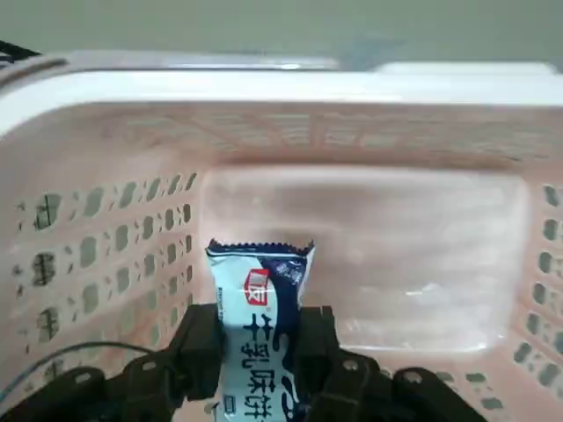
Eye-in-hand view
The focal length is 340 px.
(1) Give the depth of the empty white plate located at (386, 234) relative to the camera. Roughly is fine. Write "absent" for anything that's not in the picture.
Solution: absent
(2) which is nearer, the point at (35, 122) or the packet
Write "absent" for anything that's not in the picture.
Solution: the point at (35, 122)
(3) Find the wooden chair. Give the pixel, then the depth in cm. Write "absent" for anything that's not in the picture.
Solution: absent
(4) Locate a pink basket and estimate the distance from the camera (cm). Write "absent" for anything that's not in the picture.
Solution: (106, 221), 15 cm
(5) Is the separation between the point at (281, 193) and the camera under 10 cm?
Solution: no
